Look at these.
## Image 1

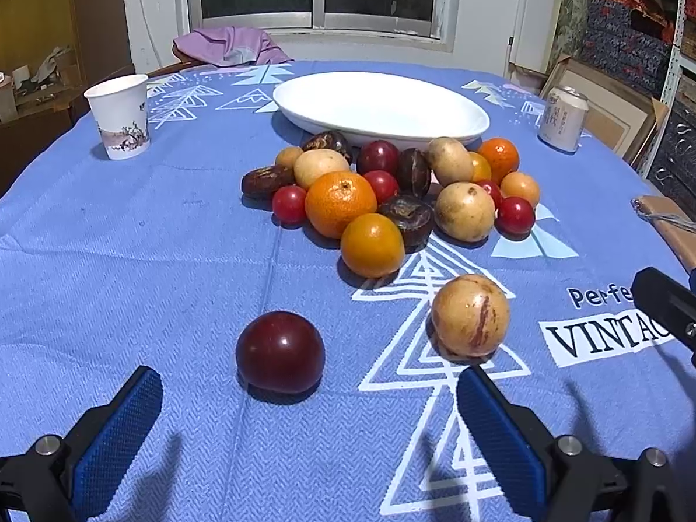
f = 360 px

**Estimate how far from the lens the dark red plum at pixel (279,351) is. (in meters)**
0.143 m

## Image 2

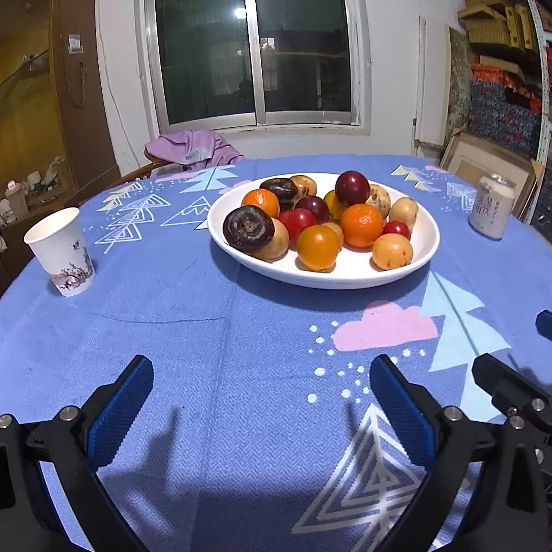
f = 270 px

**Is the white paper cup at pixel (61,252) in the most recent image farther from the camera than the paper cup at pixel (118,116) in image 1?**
No

